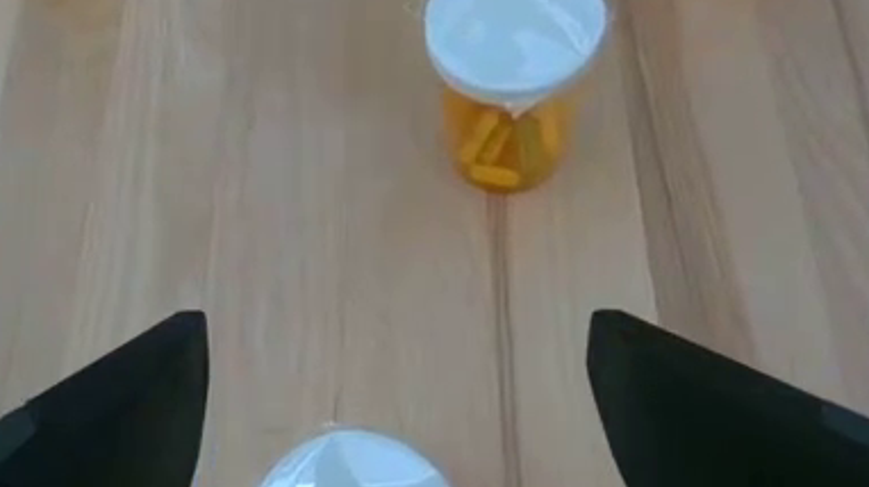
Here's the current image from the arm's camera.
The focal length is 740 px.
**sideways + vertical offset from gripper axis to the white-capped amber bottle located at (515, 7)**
0.035 m to the right; 0.042 m up

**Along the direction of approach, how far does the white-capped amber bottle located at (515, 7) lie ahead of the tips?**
around 0.098 m

